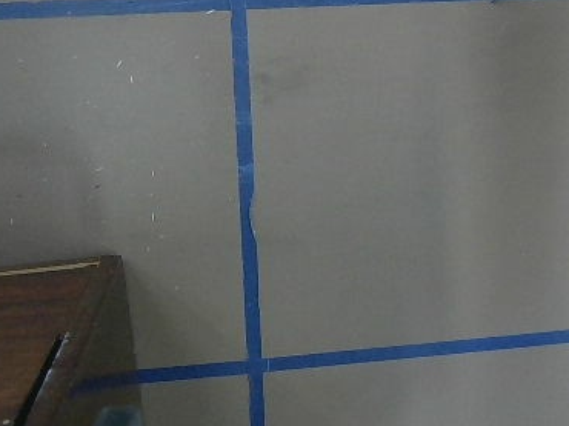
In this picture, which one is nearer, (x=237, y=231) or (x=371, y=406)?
(x=237, y=231)

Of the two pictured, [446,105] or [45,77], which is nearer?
[45,77]

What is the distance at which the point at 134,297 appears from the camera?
0.468 m

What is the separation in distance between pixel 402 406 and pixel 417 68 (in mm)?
235

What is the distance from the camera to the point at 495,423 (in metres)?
0.521

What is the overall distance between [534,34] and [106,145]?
279 millimetres

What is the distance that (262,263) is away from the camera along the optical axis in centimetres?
47.0

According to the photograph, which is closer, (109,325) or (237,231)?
(109,325)

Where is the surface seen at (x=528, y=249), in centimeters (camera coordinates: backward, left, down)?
(-48.7, -16.6, 2.5)

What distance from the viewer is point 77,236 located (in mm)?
453

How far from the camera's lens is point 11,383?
1.017ft

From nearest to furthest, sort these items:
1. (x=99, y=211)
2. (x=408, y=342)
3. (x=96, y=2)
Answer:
(x=96, y=2)
(x=99, y=211)
(x=408, y=342)

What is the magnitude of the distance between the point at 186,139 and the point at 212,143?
16mm

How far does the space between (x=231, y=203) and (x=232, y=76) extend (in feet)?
0.267

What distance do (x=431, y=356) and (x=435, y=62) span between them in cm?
20.2

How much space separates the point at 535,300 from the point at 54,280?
1.044ft

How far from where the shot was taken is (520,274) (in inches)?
19.35

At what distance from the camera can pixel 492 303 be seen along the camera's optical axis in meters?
0.495

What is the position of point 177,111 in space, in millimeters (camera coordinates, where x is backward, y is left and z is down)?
(-438, 66, -63)

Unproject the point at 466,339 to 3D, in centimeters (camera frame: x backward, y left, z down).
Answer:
(-50.0, -12.6, 8.7)

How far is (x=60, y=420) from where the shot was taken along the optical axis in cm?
28.6

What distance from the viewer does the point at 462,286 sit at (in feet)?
1.606

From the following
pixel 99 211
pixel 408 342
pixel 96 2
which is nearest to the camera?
pixel 96 2
